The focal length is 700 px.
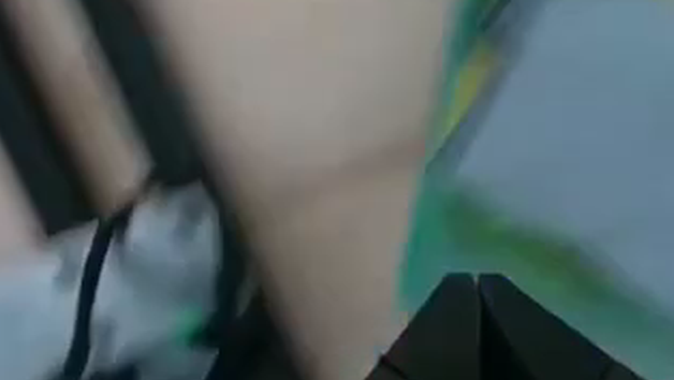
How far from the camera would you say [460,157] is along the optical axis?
20.9 centimetres

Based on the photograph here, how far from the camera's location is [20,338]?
0.949ft

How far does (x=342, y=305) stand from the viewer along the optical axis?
296 millimetres

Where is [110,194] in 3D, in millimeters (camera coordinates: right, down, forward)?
(-87, 2, 283)

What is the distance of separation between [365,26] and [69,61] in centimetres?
11.7

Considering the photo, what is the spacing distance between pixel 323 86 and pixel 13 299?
0.15 metres

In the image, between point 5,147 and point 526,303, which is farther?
point 5,147

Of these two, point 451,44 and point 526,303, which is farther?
point 451,44

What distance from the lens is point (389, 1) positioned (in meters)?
0.27

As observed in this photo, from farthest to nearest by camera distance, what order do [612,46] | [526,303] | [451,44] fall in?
[451,44]
[612,46]
[526,303]

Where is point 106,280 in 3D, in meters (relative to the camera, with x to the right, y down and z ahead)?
(-0.089, 0.035, 0.282)

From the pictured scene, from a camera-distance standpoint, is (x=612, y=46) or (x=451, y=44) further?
(x=451, y=44)

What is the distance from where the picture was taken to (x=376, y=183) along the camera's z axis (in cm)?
28.5

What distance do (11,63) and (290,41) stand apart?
108 millimetres

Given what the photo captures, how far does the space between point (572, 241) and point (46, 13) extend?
0.710ft

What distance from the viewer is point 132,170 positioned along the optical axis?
282mm

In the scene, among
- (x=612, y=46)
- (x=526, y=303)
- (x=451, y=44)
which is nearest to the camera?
(x=526, y=303)

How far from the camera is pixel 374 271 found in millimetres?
291

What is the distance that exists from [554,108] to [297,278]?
141 mm

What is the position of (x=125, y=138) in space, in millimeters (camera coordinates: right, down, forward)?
(-81, -20, 282)

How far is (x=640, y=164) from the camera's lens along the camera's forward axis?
0.20 m

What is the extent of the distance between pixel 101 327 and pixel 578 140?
0.641 ft

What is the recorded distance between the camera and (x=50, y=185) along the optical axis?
284 mm
